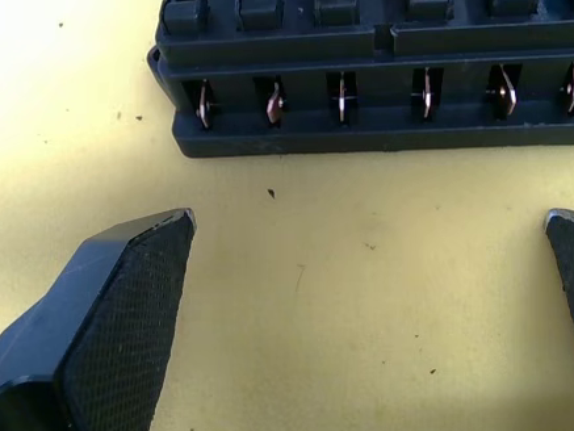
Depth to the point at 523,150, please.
~0.109 meters
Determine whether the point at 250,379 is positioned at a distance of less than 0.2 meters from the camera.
yes
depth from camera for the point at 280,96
~0.109 meters
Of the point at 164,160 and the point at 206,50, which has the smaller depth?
the point at 206,50
